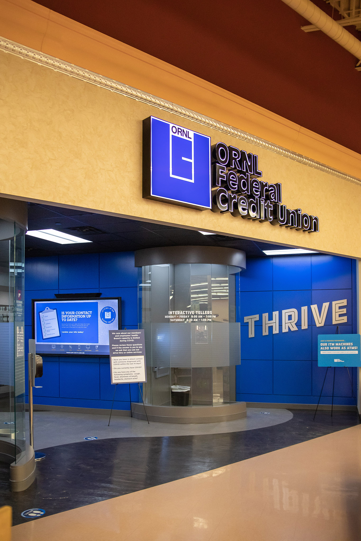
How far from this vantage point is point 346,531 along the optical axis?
365 centimetres

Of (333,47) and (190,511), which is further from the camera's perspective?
(333,47)

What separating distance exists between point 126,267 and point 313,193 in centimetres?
388

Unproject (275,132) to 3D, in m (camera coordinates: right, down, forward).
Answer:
(1.25, -1.82, 5.90)

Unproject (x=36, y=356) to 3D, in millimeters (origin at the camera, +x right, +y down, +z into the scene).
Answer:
(-1718, 1024, 5332)

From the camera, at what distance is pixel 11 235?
4754 millimetres

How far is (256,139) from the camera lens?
18.8 ft

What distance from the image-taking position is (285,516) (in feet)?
13.0

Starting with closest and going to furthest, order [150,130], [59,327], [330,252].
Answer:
1. [150,130]
2. [330,252]
3. [59,327]

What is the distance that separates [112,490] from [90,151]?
11.0 ft

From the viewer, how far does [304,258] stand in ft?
30.9

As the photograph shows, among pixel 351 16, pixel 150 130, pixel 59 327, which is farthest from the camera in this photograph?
pixel 59 327

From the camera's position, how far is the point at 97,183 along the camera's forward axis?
4.09 m

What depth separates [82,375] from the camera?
8.92m

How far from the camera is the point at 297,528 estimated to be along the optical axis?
12.2 feet

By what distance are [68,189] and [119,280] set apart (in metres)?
5.07

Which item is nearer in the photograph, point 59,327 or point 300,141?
point 300,141

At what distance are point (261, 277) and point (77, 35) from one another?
21.9 feet

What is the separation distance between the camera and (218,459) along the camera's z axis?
5.58 meters

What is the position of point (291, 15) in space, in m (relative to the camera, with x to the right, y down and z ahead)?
(1.39, -3.18, 5.60)

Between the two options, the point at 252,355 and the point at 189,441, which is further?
the point at 252,355

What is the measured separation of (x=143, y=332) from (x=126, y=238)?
169 centimetres

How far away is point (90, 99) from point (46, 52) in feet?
1.67
